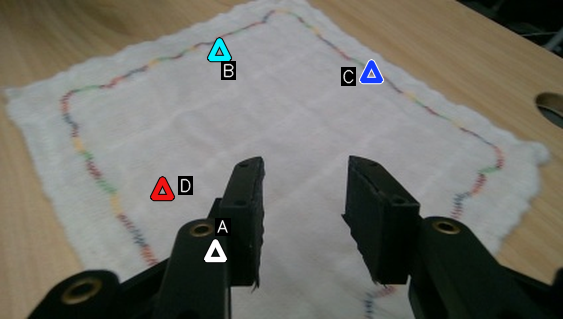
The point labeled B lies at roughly 25.0 cm from the camera.
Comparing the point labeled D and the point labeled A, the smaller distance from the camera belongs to the point labeled A.
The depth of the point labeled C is 25.5 cm.
